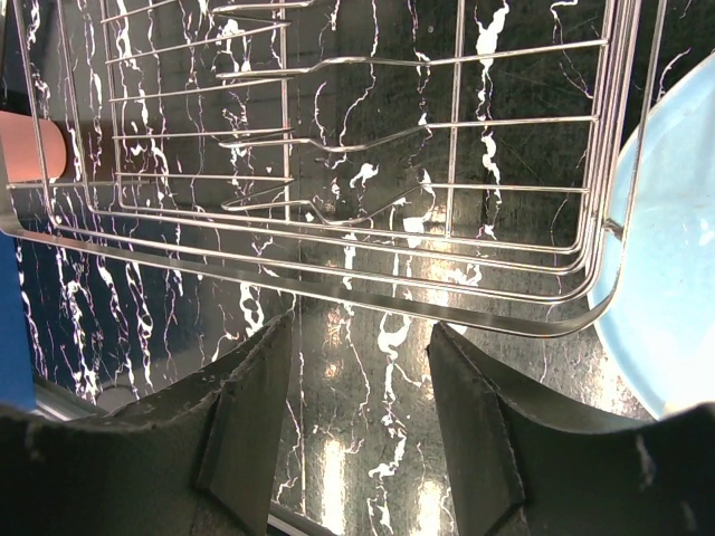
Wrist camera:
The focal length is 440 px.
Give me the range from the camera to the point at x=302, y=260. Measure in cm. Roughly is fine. 32cm
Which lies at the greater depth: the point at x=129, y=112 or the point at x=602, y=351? the point at x=129, y=112
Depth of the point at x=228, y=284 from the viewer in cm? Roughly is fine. 37cm
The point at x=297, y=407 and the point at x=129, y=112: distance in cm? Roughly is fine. 30cm
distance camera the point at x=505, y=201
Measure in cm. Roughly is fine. 23cm
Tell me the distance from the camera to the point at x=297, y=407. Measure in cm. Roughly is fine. 35cm
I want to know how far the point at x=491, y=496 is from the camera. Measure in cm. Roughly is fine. 8cm
